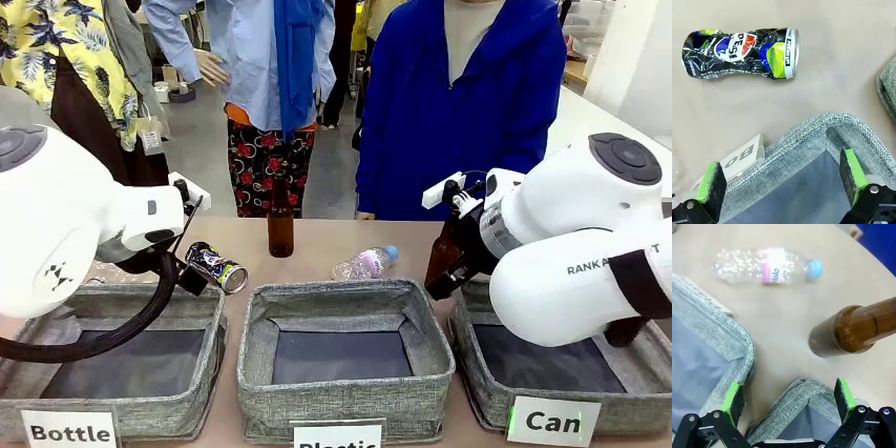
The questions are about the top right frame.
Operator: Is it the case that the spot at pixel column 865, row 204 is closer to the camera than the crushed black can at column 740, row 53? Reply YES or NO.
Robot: YES
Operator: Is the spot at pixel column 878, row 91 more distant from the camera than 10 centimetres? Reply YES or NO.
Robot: YES
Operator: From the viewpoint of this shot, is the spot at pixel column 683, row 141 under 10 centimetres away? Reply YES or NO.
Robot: NO
